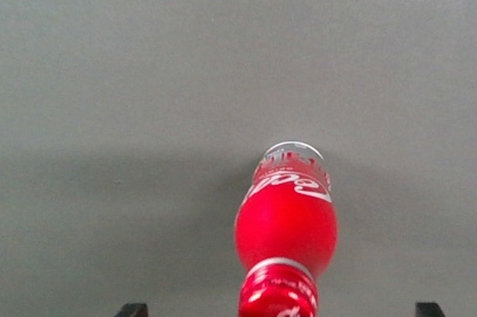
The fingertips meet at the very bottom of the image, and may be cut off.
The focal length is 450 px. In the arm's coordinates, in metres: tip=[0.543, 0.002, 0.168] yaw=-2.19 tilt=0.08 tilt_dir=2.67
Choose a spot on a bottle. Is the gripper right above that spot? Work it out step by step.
Bottle: at (285, 220)
Spot straight below the gripper: (276, 311)
Error right in the image ~ 0.002 m
Error up in the image ~ 0.023 m
Image right, in the arm's axes = (cos(yaw), sin(yaw)) = (cos(-2.19), sin(-2.19)) = (-0.580, -0.814)
Image up, in the arm's axes = (-sin(yaw), cos(yaw)) = (0.814, -0.580)
Move = error right * image right + error up * image up = 0.002 * (-0.580, -0.814) + 0.023 * (0.814, -0.580) = (0.018, -0.015) m
Target = tip + move = (0.543, 0.002) + (0.018, -0.015) = (0.561, -0.013) m
Distance to move = sqrt(0.018**2 + (-0.015)**2) = 0.023 m
Lined up (within 0.02 m)? 0.023 >= 0.02, so no
